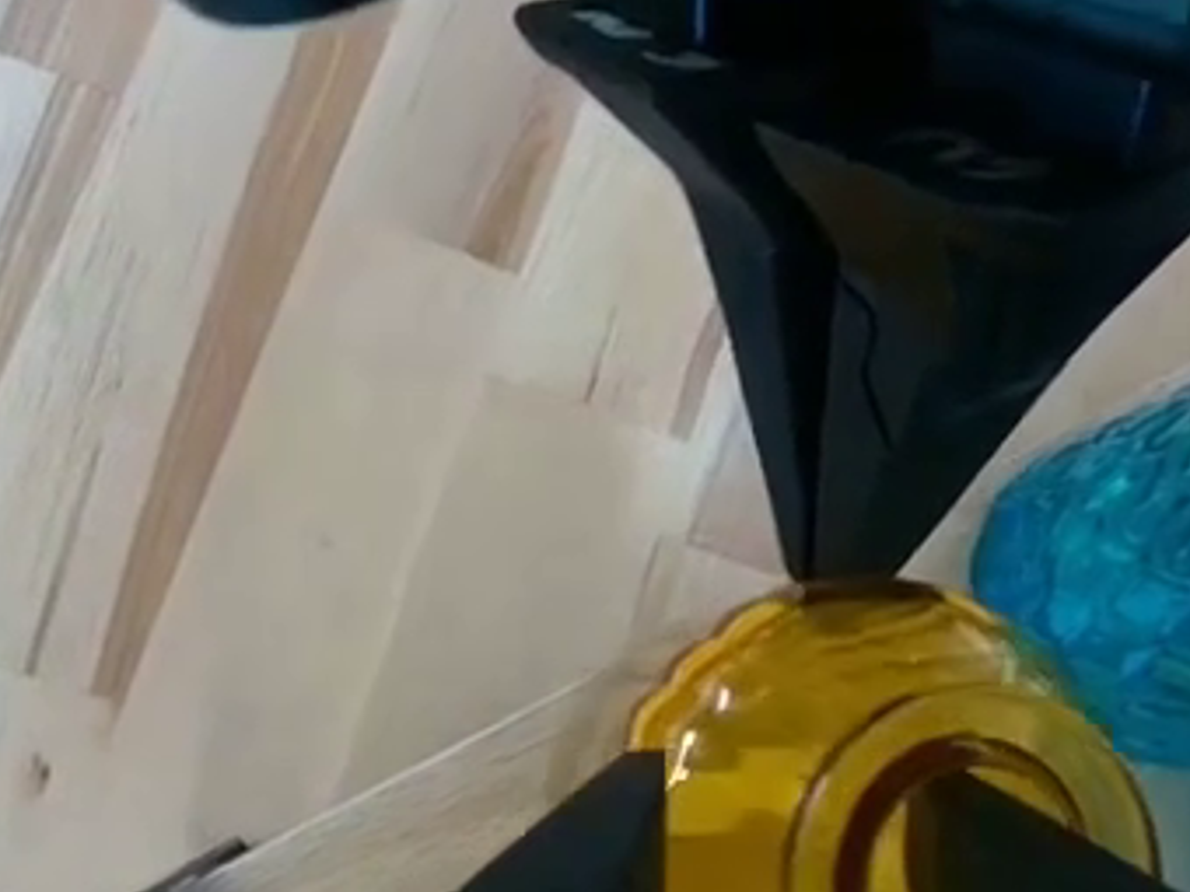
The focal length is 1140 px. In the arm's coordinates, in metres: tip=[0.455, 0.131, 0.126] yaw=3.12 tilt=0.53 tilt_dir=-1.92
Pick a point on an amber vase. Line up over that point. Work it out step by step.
Amber vase: pixel (974, 722)
Going straight down, the gripper lands at: (805, 804)
Gap right in the picture ≈ 0.016 m
Gap up in the picture ≈ 0.007 m
Picture right, in the arm's axes = (cos(yaw), sin(yaw)) = (cos(3.12), sin(3.12)) = (-1.000, 0.022)
Picture up, in the arm's axes = (-sin(yaw), cos(yaw)) = (-0.022, -1.000)
Move = gap right · picture right + gap up · picture up = 0.016 · (-1.000, 0.022) + 0.007 · (-0.022, -1.000) = (-0.016, -0.007) m
New position = tip + move = (0.455, 0.131) + (-0.016, -0.007) = (0.439, 0.124) m
Length of the move = √((-0.016)² + (-0.007)²) = 0.017 m
Lined up before moving (within 0.02 m)? 0.017 < 0.02, so yes
